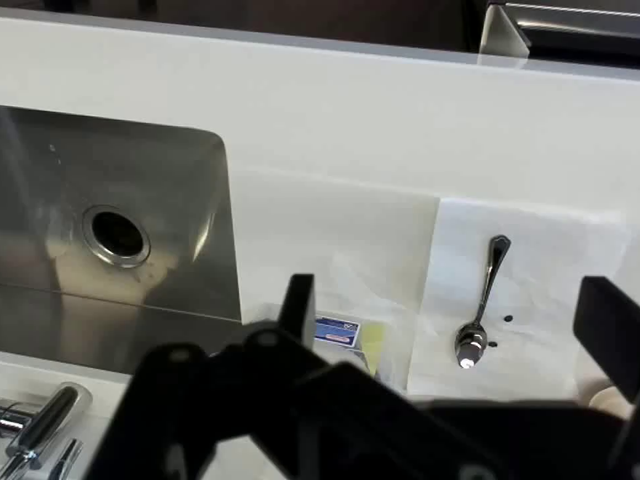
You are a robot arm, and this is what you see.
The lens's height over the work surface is 0.43 m.
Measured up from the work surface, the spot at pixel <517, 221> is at 0.00 m.
